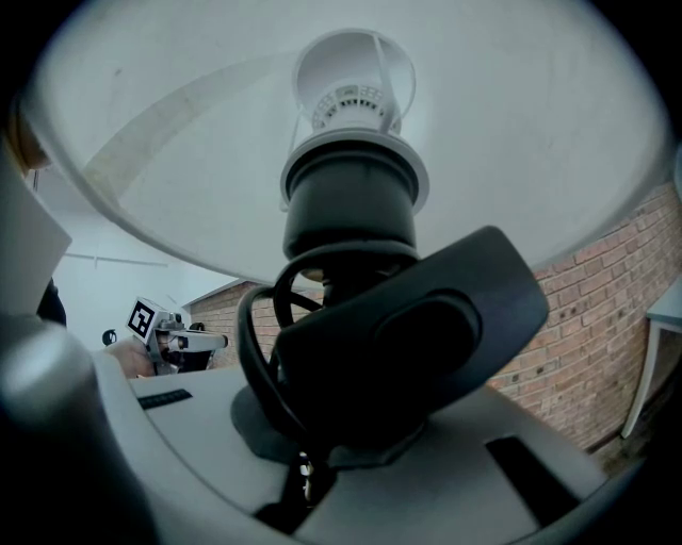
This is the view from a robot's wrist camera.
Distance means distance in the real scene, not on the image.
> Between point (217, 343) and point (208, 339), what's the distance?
1.9 centimetres
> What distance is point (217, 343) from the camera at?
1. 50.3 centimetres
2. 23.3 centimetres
2
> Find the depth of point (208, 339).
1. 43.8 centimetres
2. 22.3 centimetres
2
